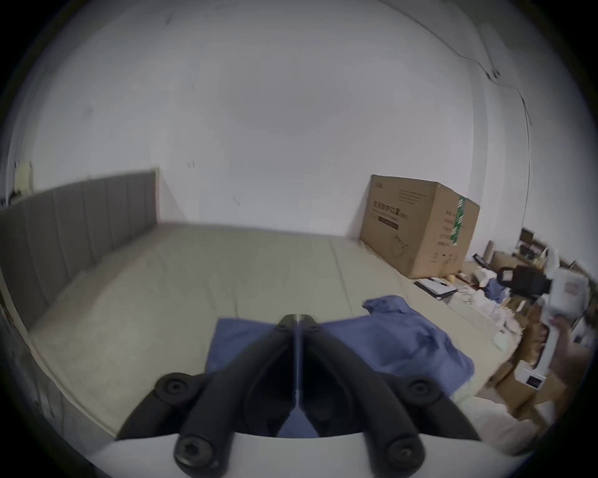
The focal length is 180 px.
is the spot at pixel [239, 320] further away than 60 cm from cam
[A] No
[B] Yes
A
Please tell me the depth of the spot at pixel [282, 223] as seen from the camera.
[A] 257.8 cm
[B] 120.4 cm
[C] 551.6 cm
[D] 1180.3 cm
B
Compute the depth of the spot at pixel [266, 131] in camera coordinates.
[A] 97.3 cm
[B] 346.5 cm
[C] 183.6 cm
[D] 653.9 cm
A
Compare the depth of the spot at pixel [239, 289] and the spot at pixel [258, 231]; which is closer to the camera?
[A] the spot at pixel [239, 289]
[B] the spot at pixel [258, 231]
A
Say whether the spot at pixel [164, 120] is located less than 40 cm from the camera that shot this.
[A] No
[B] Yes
A
